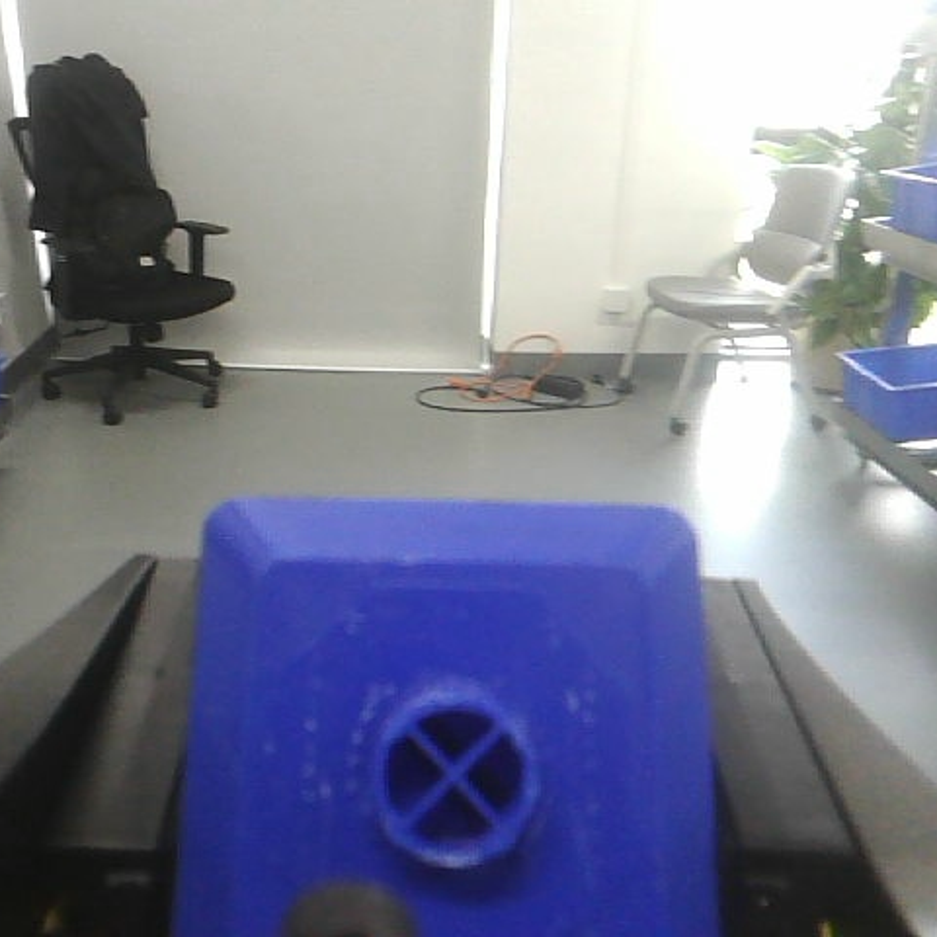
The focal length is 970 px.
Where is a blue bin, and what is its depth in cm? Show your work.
Position in the image: (451, 723)
Endpoints: (192, 718), (707, 718)
Size in pixels = 707 - 192 = 515 px
Actual size ≈ 4.2 cm
Depth = focal length × actual size / size in pixels = 970 × 4.2 / 515 = 7.9 cm
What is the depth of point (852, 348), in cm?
313.1
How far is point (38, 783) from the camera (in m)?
0.074
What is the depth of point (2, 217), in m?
2.913
